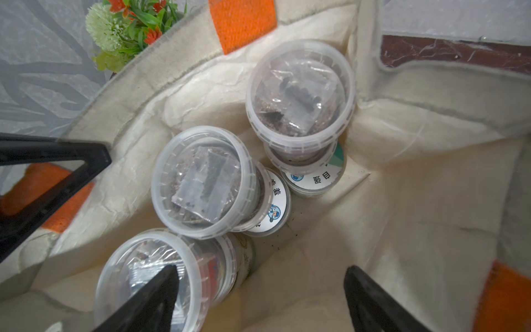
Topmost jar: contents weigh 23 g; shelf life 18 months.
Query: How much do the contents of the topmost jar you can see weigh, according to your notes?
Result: 23 g
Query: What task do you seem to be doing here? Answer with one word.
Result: Packing
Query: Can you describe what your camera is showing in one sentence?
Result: I see several clear plastic jars inside a cream-coloured fabric bag or bin with orange patches, with black gripper parts at the edges of the view and some greenery with red flowers at the top left.
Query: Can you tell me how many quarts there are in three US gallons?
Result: 12 quarts
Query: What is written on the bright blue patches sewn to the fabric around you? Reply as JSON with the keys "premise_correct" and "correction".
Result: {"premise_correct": false, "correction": "The patches on the fabric are orange, not blue, and I can't see any writing on them."}
Query: The canvas bag near [143, 115] — how much sideways and how much up or down to line up? I need it in inches. A rough figure will do.
Result: 4 inches left / 2 inches up.
